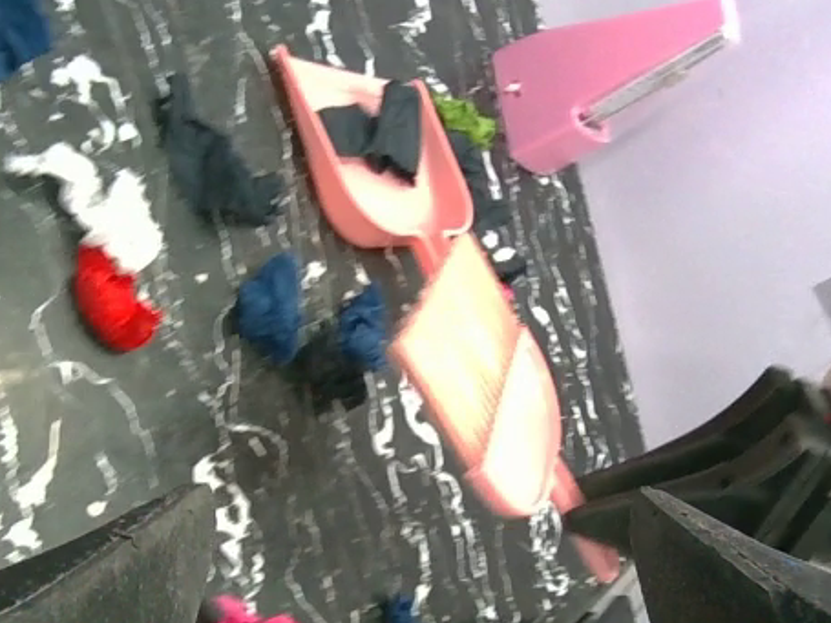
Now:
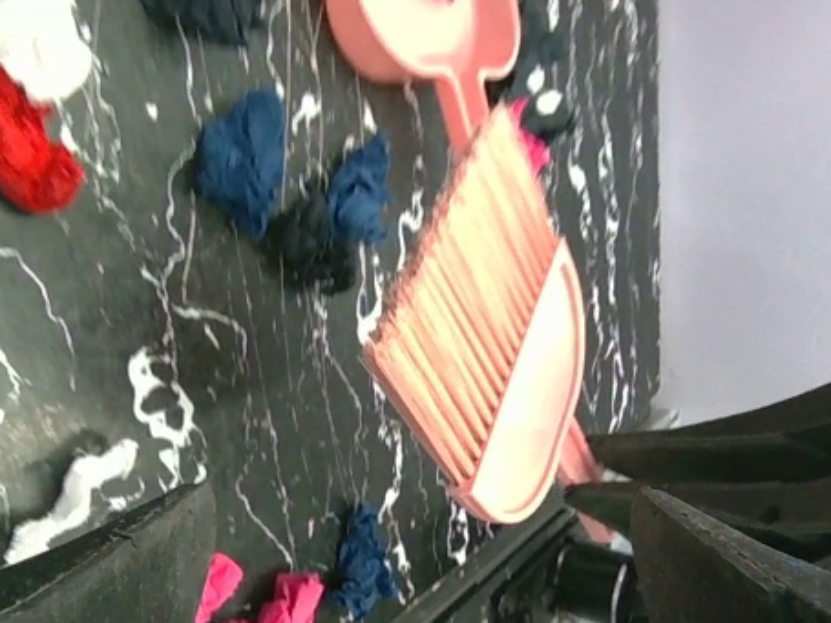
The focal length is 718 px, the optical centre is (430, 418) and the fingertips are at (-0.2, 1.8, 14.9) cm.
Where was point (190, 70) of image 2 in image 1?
[228, 248]
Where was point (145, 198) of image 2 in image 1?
[200, 340]
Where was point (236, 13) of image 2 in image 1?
[259, 203]
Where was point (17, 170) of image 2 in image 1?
[114, 318]
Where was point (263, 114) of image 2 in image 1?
[285, 271]
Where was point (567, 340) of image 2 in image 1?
[541, 401]
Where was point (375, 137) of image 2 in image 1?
[369, 288]
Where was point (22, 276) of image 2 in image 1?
[115, 400]
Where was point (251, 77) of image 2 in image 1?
[272, 249]
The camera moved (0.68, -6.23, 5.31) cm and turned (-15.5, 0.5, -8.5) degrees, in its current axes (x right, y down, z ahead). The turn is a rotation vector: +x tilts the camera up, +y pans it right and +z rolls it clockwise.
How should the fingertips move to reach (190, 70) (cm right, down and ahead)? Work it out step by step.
Same point in image 1: (228, 248)
Lens distortion: small
With the camera's turn undone = (228, 248) rotated by (15.5, -0.5, 8.5) degrees = (243, -11)
Disparity in y = -11 - 70 = -81 px
Pixels from centre = -11 - 418 = -429 px
Depth = (focal length · move down - pixels from centre · move ahead) / disparity = (718 · (-6.23) - (-429) · 5.31) / (-81) = (-4473.14 - (-2277.99)) / (-81) = -2195.15 / (-81) = 27.1 cm
Right of the camera ≈ -9.1 cm
Down from the camera ≈ -13.3 cm
Offset = (right, down, depth) - fingertips = (-9.1, -13.3, 27.1) - (-0.2, 1.8, 14.9) = (-8.9, -15.1, 12.2) cm
If I closed now, would that point be between the fingertips? no
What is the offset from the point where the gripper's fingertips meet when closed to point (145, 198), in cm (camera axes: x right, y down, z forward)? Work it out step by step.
Same point in image 1: (200, 340)
Lens distortion: small
With the camera's turn undone = (200, 340) rotated by (15.5, -0.5, 8.5) degrees = (205, 95)
Disparity in y = 95 - 198 = -103 px
Pixels from centre = 95 - 418 = -323 px
Depth = (focal length · move down - pixels from centre · move ahead) / disparity = (718 · (-6.23) - (-323) · 5.31) / (-103) = (-4473.14 - (-1715.13)) / (-103) = -2758.01 / (-103) = 26.8 cm
Right of the camera ≈ -10.7 cm
Down from the camera ≈ -8.3 cm
Offset = (right, down, depth) - fingertips = (-10.7, -8.3, 26.8) - (-0.2, 1.8, 14.9) = (-10.5, -10.1, 11.9) cm
If I closed now, would that point be between the fingertips? no
